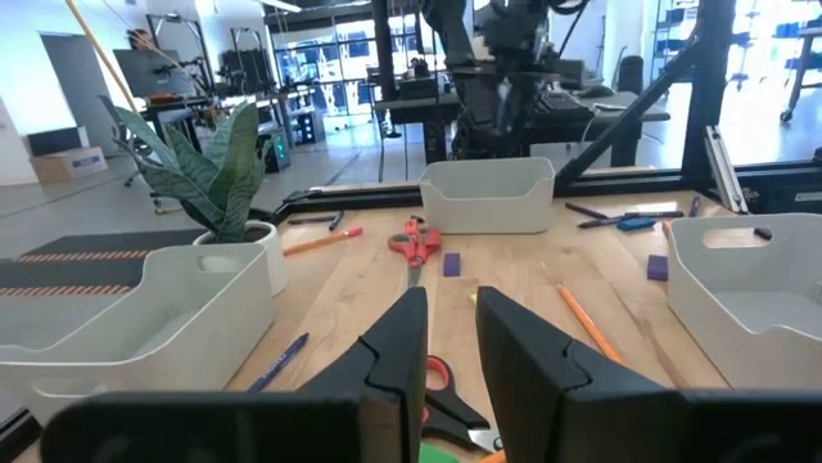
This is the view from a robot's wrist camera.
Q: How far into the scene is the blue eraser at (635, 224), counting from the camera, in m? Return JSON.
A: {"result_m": 0.578}
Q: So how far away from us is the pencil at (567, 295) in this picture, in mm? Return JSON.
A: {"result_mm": 426}
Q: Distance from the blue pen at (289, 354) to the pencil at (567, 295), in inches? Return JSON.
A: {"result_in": 11.0}
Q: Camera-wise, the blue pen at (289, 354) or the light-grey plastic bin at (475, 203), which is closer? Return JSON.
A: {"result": "blue pen"}
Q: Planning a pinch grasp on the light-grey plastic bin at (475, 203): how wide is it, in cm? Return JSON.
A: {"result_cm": 17.5}
